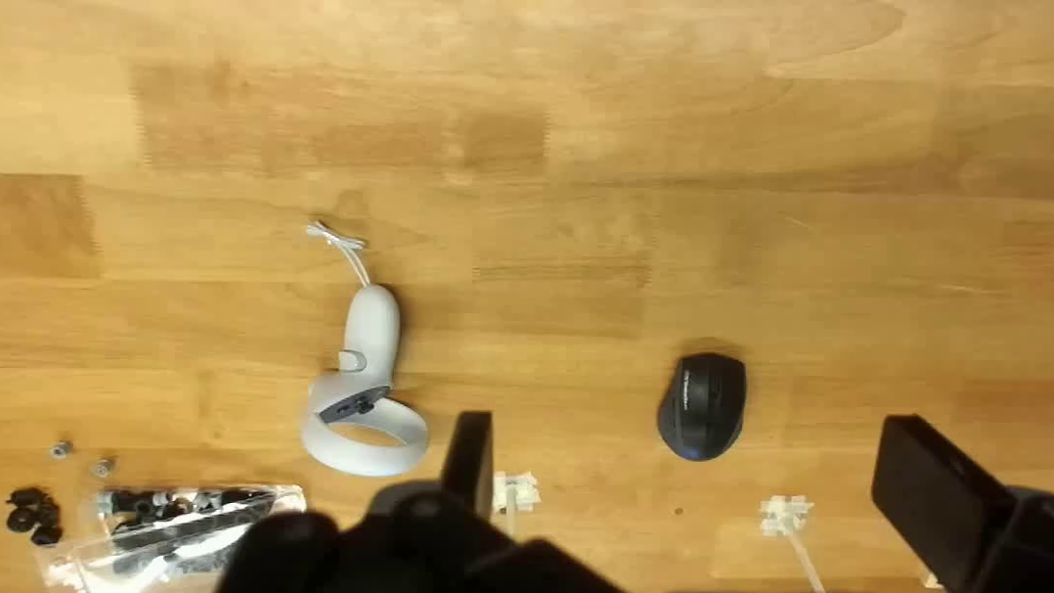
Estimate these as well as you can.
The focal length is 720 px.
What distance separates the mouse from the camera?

about 56.9 cm

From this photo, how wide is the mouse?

about 6.7 cm

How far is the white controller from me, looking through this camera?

about 53.6 cm

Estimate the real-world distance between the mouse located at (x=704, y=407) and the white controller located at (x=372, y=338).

about 26.3 cm

